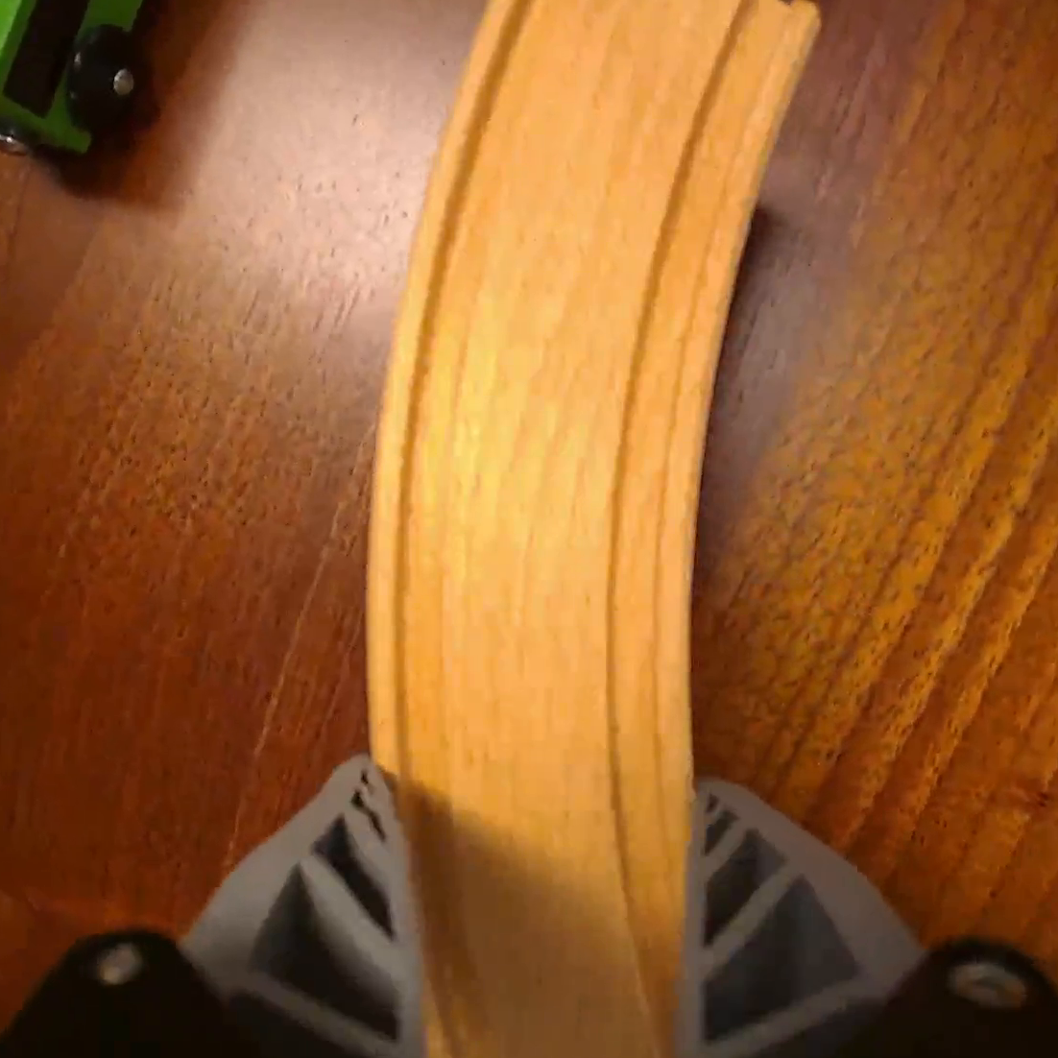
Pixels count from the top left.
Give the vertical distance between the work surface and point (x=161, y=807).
0 centimetres
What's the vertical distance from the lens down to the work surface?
16 centimetres
